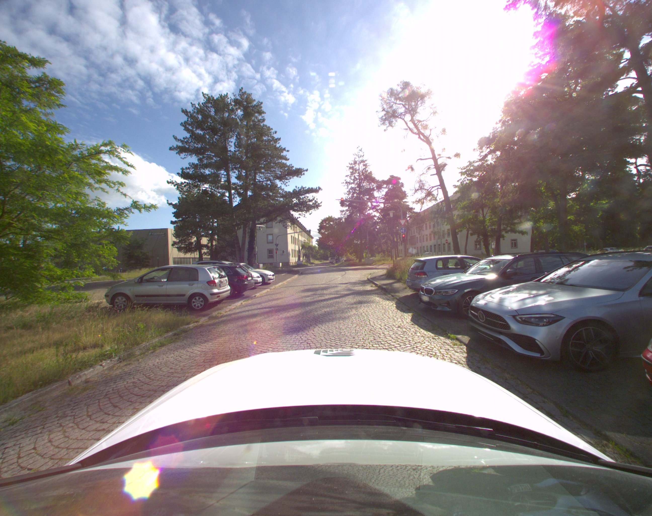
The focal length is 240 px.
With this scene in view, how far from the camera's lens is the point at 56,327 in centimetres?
607

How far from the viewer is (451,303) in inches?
230

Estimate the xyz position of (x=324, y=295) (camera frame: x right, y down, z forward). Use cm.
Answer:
(-28, 160, 1032)

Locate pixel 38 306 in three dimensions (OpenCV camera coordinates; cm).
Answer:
(-851, 142, 710)

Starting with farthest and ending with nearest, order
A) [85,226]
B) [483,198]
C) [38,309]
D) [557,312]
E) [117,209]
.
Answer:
[483,198], [117,209], [85,226], [38,309], [557,312]

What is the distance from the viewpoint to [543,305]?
3371mm

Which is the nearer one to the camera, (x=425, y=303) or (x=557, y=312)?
(x=557, y=312)

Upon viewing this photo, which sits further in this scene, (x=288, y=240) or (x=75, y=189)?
(x=288, y=240)

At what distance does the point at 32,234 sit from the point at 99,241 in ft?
5.63

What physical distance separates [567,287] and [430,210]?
26.6 meters

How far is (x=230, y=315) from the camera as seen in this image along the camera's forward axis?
7411mm

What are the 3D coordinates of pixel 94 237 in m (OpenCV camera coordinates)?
(-7.45, -0.58, 7.72)

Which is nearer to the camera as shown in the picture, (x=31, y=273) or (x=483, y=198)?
(x=31, y=273)

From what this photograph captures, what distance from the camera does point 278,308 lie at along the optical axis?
7868 mm

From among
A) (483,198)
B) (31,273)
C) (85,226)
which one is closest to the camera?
(31,273)

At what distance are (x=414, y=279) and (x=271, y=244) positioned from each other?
168 feet

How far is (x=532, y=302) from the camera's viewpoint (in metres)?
3.53

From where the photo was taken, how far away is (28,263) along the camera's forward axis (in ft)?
21.7

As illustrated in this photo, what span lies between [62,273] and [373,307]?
1056 cm

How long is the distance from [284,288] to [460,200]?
2835 cm

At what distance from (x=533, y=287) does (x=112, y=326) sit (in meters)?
8.17

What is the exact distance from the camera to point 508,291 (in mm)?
4151

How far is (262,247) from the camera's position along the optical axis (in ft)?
188
